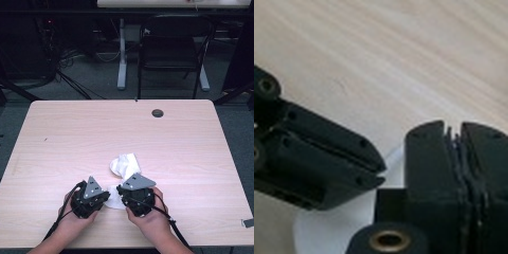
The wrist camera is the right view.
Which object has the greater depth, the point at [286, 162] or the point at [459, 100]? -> the point at [459, 100]
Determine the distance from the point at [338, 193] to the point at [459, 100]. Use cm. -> roughly 8.3 centimeters
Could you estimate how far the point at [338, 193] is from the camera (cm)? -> roughly 15.7 centimeters
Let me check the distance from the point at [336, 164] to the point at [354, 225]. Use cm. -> roughly 3.5 centimeters
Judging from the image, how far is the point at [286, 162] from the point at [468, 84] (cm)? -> roughly 10.8 centimeters
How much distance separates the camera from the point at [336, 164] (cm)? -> roughly 15.2 centimeters
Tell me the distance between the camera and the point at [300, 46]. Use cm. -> roughly 23.8 centimeters
